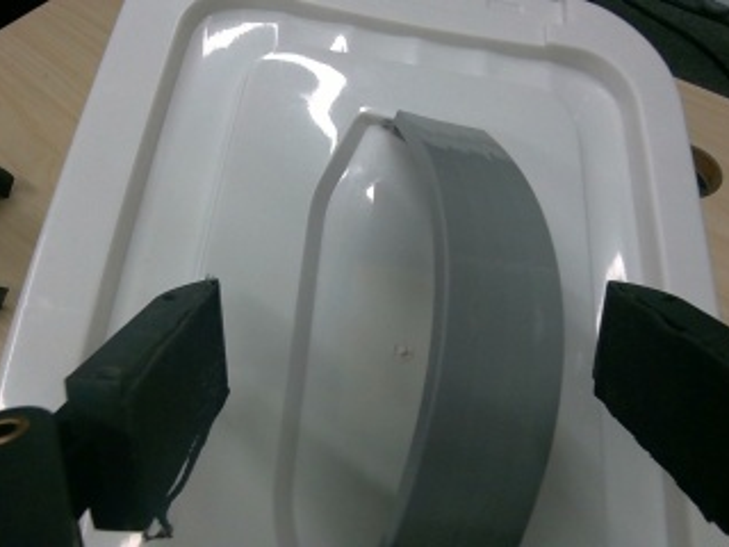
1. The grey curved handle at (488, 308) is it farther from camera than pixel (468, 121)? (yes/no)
No
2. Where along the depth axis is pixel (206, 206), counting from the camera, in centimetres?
The camera is 14.0 centimetres from pixel (206, 206).
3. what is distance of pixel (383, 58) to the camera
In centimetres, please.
I'd say 16.1 centimetres.
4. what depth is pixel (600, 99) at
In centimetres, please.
Close to 16.3 centimetres.
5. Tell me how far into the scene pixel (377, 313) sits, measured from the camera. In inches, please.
Somewhere near 4.8 inches.
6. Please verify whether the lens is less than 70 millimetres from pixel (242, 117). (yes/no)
No
